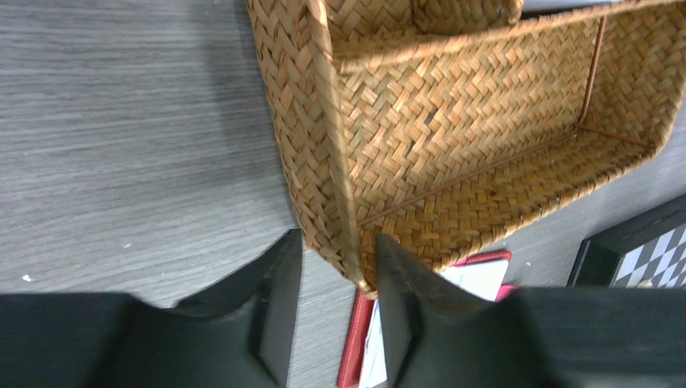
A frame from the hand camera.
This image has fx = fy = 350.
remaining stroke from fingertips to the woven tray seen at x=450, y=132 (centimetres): 9
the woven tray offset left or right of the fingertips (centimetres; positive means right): 7
